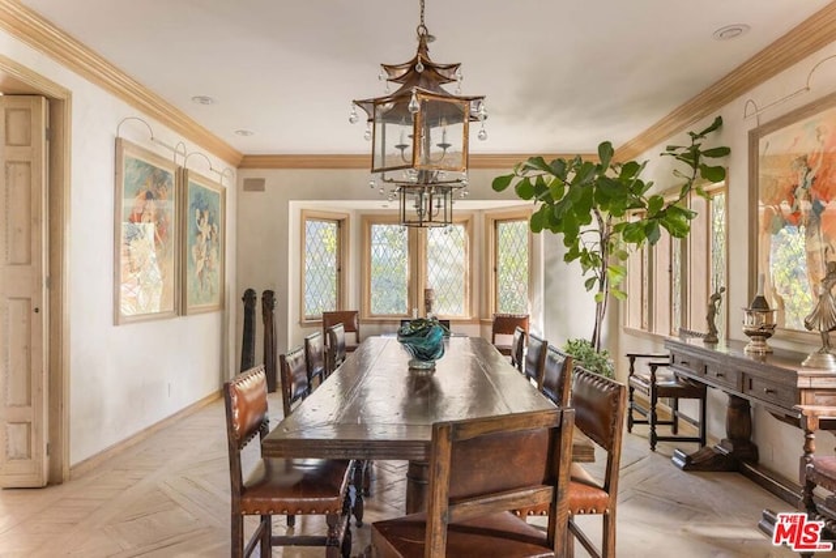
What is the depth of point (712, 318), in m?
3.673
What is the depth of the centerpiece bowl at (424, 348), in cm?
273.4
